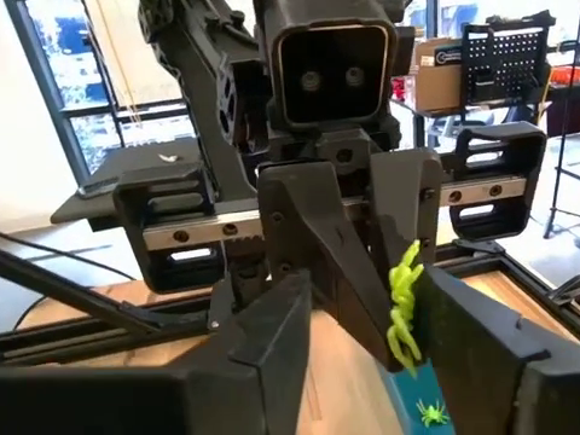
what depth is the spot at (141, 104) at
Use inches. It's 121.7 in away.
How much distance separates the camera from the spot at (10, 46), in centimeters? 296.0 cm, roughly.
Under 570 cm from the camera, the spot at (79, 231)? Yes
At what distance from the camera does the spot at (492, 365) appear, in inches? Roughly 2.5 in.
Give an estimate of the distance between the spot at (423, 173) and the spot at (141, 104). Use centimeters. Just about 327.0 cm.
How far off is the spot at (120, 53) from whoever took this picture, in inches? 115.4 in or so.
